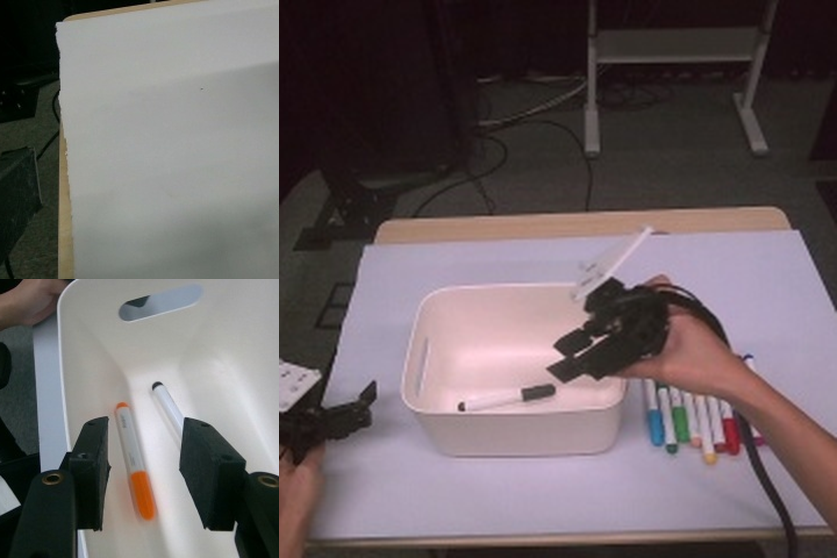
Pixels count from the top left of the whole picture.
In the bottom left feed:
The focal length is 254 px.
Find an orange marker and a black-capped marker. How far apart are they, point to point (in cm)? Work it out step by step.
Orange marker: at (135, 463), depth ≈ 26.5 cm
Black-capped marker: at (169, 406), depth ≈ 29.2 cm
Offset across the image ≈ 7.3 cm
Depth offset = 29.2 − 26.5 = 2.7 cm
Distance = √(offset across the image² + depth offset²) = √(7.3² + 2.7²) = 7.8 cm
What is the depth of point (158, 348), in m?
0.298
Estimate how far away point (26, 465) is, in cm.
44.6
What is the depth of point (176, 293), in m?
0.403
